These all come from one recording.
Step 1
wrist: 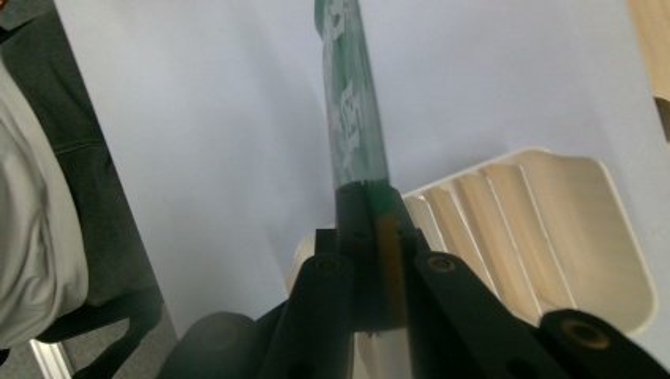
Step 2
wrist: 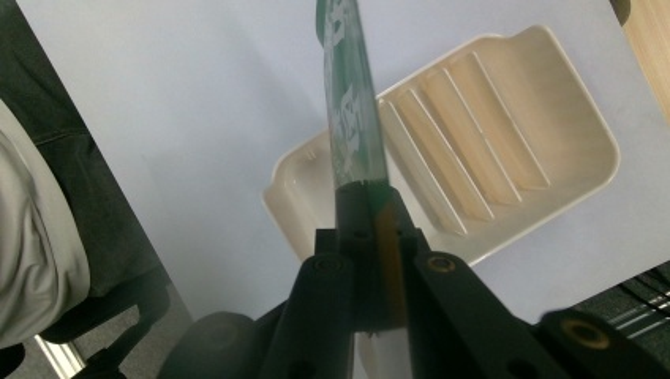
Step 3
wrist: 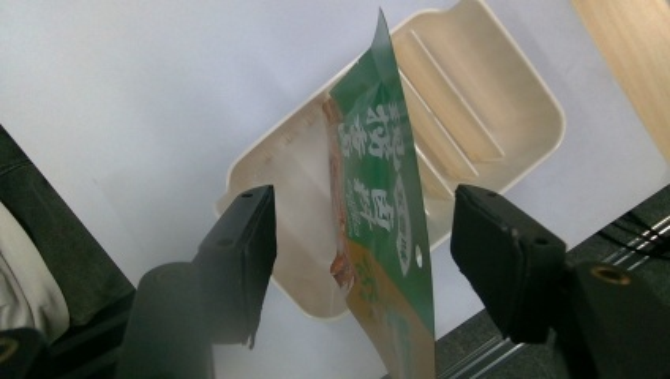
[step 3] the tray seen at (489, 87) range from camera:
28.8 cm
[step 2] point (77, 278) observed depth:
48.9 cm
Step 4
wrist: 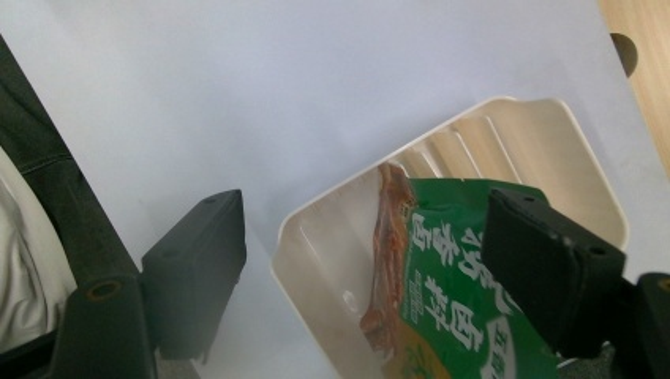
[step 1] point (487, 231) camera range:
30.7 cm
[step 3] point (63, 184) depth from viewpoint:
33.4 cm
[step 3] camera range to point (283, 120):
27.6 cm
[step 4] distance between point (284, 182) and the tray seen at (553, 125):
22.6 cm
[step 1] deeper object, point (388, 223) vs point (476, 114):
Point (476, 114)
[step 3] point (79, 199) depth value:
33.6 cm
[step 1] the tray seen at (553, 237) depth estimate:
30.5 cm
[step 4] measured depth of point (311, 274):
32.4 cm
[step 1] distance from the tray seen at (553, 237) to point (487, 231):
5.9 cm
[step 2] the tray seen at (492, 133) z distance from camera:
30.6 cm
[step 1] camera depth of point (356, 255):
8.3 cm
